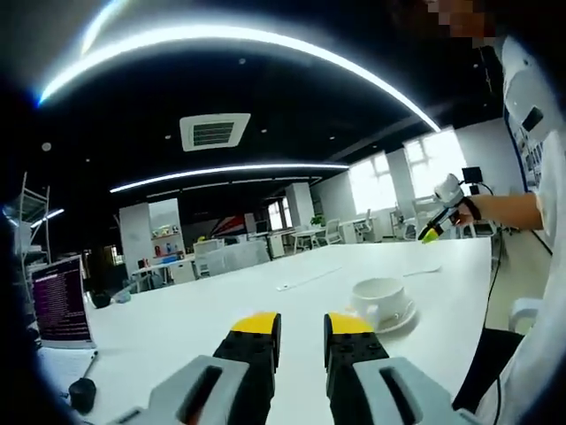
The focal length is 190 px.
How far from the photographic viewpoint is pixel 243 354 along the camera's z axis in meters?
0.07

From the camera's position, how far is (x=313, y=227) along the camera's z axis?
16.482ft

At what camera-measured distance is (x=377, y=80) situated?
1.60m

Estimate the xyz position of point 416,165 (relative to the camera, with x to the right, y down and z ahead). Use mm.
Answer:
(3041, -1656, 3874)

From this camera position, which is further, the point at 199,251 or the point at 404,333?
the point at 199,251

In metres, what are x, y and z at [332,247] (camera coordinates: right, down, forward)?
(0.251, 0.124, 1.299)

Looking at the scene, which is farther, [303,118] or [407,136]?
[407,136]

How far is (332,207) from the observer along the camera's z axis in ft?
21.42

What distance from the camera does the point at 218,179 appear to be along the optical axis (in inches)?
185.54

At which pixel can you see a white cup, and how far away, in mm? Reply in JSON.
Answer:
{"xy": [378, 290], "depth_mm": 337}

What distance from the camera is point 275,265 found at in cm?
106.1

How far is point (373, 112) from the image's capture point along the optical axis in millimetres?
2681

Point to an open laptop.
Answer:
(60,301)

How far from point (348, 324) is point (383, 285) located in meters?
0.29

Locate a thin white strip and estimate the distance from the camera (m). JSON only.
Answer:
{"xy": [305, 280], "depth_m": 0.682}

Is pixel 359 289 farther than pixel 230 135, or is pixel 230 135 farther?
pixel 230 135

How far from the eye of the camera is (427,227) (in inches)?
17.34

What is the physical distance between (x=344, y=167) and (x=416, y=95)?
3.70 metres

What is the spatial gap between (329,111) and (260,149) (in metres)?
1.57

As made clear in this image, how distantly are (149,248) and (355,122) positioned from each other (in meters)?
5.82
